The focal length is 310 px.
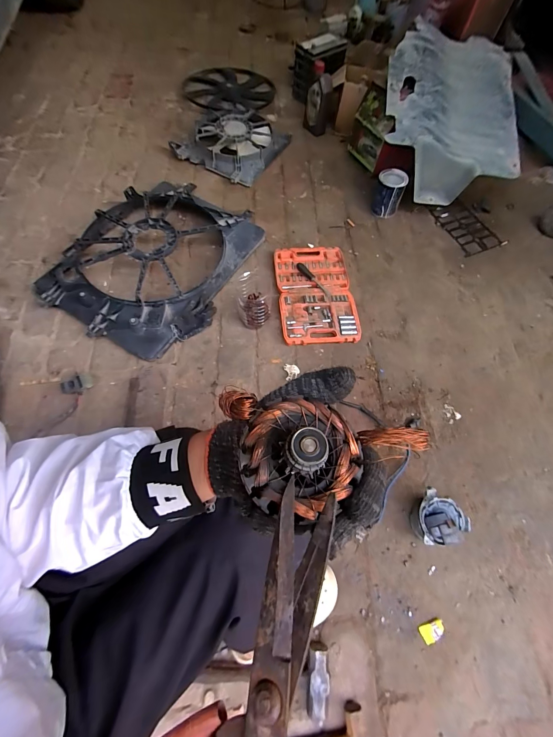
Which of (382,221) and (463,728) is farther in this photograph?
(382,221)

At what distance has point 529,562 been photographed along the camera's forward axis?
2.439ft

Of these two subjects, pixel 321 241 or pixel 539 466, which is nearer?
pixel 539 466

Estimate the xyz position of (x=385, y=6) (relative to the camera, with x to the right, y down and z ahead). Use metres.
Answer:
(0.602, -2.003, 1.688)

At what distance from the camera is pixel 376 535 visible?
0.754 meters

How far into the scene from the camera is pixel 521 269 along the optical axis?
1.117 metres

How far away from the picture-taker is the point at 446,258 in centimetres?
113.3

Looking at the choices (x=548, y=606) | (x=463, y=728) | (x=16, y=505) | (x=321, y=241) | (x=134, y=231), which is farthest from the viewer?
(x=321, y=241)

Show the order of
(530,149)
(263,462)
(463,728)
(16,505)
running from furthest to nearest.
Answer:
(530,149) → (463,728) → (16,505) → (263,462)

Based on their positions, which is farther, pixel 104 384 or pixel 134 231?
pixel 134 231

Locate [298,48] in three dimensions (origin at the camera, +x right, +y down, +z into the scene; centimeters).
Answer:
(9.7, -143.3, 136.5)

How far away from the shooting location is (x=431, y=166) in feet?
3.507

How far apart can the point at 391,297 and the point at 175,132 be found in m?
1.185

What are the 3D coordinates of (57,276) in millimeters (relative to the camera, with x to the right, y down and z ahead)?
(-678, -285, 946)

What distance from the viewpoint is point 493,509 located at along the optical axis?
2.583 feet

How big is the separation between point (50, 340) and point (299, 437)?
3.436 feet

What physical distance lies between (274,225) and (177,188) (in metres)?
0.411

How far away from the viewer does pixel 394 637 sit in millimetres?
671

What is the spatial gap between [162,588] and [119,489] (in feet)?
0.478

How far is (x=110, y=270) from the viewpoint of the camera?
3.440ft

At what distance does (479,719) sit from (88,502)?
0.911 m

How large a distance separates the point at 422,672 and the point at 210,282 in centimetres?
110.5

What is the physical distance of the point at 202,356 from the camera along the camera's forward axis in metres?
0.939
